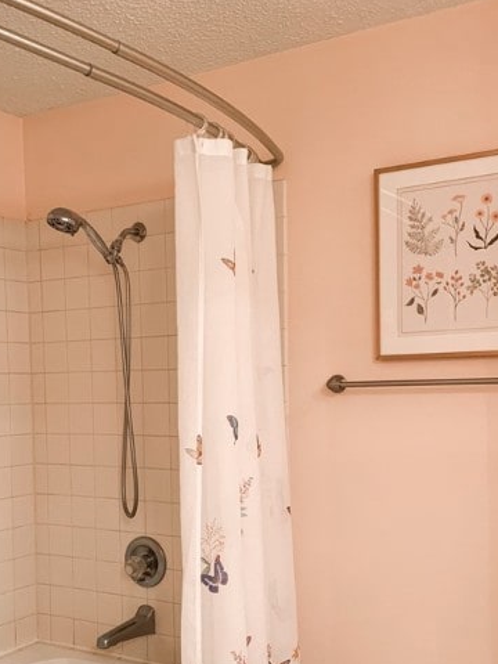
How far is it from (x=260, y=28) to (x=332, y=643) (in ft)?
5.82

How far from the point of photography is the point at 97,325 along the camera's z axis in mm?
2811

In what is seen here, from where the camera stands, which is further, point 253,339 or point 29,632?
point 29,632

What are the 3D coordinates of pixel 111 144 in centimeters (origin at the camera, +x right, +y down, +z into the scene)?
(-47, -64, 282)

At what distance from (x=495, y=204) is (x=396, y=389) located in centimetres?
55

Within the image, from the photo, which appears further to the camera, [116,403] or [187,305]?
[116,403]

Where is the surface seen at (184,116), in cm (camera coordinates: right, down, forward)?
(-16, -52, 201)

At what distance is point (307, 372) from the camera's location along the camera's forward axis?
239cm

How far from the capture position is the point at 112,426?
109 inches

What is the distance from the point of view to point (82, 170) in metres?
2.88

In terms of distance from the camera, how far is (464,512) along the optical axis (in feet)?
6.99

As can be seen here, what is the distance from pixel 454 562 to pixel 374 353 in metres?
0.61

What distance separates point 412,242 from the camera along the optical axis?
223 cm

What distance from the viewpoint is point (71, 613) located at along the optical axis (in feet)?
9.21

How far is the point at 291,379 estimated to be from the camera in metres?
2.42

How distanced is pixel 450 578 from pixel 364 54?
1.48 meters

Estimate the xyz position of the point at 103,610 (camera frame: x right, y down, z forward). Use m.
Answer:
(-0.51, 0.98, 2.74)

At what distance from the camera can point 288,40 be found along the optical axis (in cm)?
241

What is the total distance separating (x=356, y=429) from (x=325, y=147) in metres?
0.83

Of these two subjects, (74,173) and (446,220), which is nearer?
(446,220)

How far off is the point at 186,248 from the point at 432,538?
1029 millimetres
